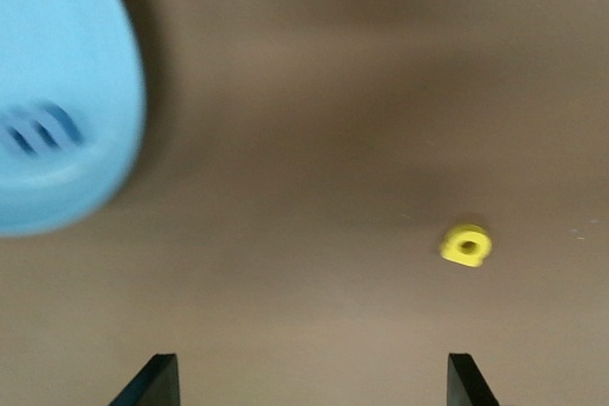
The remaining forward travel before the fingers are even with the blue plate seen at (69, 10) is 4.8 centimetres.
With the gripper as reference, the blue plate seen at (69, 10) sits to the left.
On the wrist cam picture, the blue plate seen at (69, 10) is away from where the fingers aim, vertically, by 13.9 centimetres up.
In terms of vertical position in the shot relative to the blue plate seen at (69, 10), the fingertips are further down.
